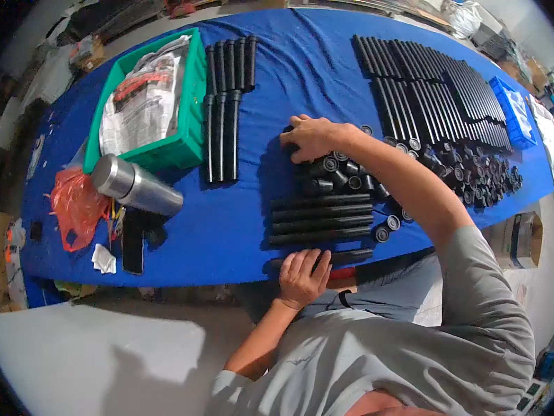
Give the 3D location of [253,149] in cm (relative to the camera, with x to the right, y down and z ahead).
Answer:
(-5.4, -13.5, 47.4)

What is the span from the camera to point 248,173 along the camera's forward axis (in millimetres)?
467

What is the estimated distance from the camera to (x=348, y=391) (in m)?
0.152

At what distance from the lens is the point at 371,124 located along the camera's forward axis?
1.565ft

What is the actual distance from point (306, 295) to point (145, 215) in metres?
0.415

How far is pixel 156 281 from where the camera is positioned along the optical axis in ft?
1.406

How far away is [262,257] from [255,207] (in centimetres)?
10.8

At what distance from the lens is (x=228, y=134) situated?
0.469 m

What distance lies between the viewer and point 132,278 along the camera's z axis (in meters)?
0.425

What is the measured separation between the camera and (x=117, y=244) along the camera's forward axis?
428 millimetres

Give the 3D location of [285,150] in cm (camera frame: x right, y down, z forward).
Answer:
(1.7, -12.9, 46.2)

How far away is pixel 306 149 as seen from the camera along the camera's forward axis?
379 millimetres

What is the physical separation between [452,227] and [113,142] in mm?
702

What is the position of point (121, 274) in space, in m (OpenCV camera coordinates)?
(-0.405, 0.168, 0.422)

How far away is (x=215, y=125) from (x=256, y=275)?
0.363 metres

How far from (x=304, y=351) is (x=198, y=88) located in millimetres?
630

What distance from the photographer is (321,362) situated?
241mm

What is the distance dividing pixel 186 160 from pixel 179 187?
6.3cm
